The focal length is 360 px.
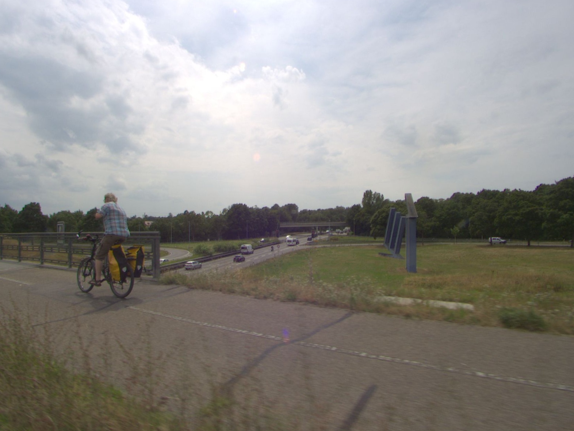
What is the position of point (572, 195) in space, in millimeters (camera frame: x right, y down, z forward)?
(61644, -4078, 81498)

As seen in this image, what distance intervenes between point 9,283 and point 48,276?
859mm

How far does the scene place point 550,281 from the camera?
111 ft

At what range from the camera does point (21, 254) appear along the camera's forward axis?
517 inches

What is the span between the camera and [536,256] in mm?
72352

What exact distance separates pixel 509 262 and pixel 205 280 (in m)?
74.4

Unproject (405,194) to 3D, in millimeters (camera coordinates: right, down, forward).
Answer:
(23765, -4130, 74343)

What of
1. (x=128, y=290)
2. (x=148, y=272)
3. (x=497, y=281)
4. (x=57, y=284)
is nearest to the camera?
(x=148, y=272)

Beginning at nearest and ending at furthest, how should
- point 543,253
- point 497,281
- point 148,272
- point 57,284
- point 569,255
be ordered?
point 148,272, point 57,284, point 497,281, point 569,255, point 543,253

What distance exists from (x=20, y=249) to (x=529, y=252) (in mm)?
93547

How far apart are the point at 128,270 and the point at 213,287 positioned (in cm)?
178

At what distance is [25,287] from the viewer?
302 inches

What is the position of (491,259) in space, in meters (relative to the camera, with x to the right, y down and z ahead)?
(42.27, 8.73, 77.00)

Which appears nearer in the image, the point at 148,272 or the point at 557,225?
the point at 148,272

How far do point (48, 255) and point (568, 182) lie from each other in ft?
330

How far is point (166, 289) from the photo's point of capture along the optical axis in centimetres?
718

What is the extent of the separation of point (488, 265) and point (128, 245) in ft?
240

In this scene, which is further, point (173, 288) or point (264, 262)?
point (264, 262)

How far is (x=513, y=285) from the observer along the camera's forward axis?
35.7m

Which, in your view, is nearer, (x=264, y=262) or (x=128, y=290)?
(x=128, y=290)

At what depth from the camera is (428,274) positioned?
62473 mm

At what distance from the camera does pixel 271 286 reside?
312 inches

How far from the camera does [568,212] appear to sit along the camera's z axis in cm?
8298
